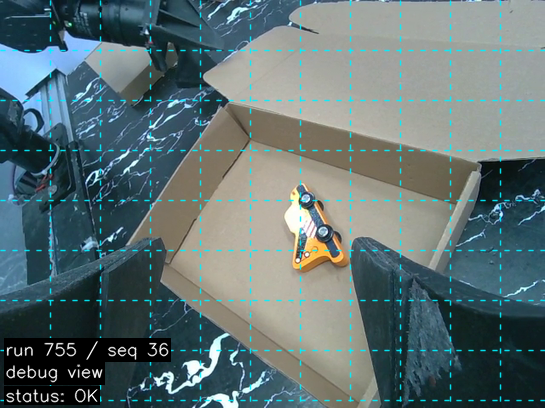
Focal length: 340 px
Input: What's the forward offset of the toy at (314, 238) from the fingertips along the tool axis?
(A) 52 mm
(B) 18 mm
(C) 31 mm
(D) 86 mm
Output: D
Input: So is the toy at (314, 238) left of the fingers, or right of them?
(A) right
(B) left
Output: A
